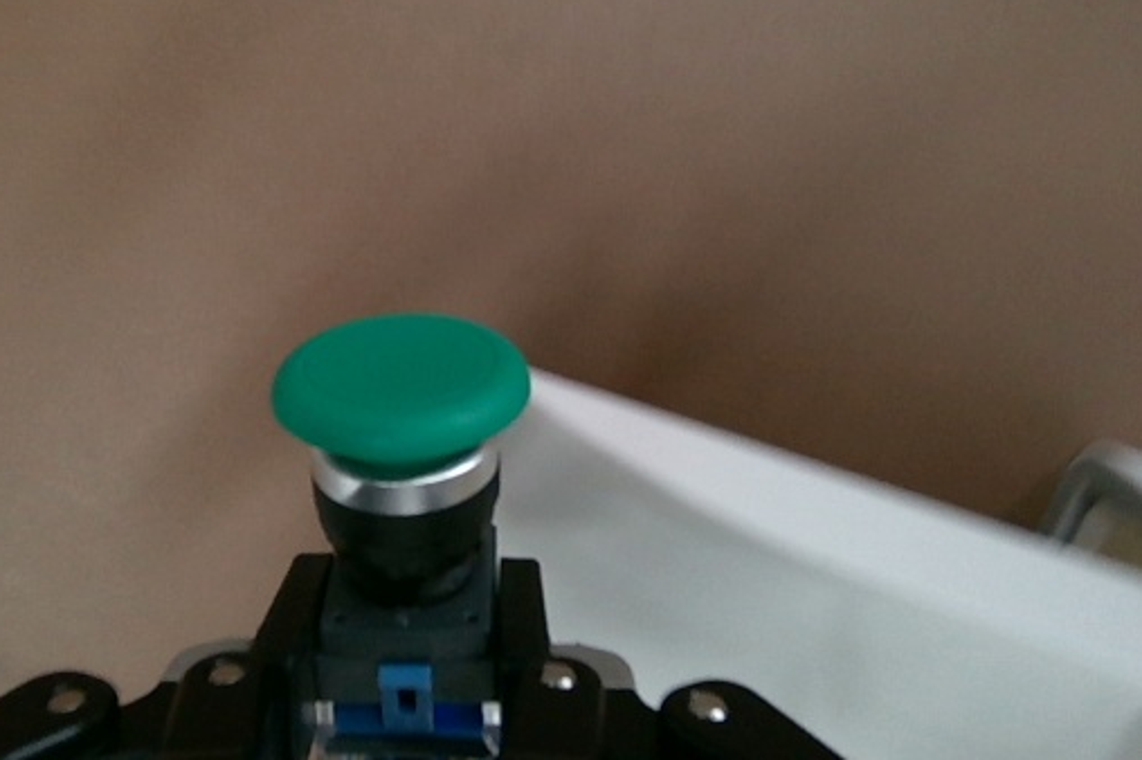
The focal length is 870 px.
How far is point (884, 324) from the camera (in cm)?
30.2
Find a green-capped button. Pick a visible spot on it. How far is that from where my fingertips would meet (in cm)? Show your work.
Where the fingertips would meet: at (420, 612), depth: about 16.4 cm
Green-capped button: at (394, 394), depth: about 12.3 cm
Ahead = object depth - fingertip depth = 12.3 - 16.4 = -4.1 cm
Right of the fingertips: about -0.1 cm
Down from the fingertips: about -4.6 cm
Straight-line distance = sqrt(ahead^2 + right^2 + down^2) = sqrt((-4.1)^2 + (-0.1)^2 + (-4.6)^2) = 6.2 cm
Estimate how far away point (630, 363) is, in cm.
32.2
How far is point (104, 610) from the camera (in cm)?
39.5
